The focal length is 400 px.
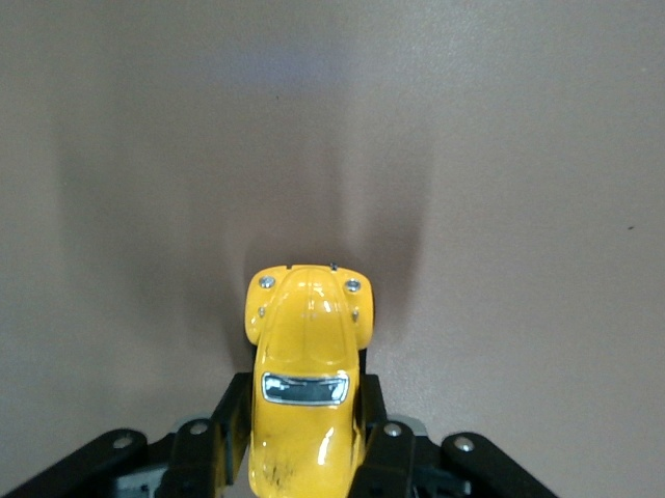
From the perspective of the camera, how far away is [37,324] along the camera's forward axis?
0.516ft

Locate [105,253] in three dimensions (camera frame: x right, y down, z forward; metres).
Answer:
(-0.088, 0.001, 0.152)

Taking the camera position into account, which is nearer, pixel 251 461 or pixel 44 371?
pixel 251 461

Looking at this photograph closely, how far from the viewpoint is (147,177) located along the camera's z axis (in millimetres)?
147

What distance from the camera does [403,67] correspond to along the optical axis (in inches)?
5.57

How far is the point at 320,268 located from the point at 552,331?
0.098 m

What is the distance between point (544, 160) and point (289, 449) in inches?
5.37

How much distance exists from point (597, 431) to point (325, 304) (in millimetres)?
134

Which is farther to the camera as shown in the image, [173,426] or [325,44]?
[173,426]

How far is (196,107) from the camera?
0.143 metres

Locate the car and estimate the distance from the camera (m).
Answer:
(306, 378), 0.132 m

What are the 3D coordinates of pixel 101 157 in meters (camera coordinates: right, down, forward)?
(-0.085, -0.034, 0.146)

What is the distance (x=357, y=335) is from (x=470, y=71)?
102 millimetres

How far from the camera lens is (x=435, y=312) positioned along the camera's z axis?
15.9 centimetres

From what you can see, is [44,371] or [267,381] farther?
[44,371]

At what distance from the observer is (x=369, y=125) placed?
0.145 meters

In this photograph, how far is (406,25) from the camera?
0.139m

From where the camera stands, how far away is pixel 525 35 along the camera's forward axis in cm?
14.0
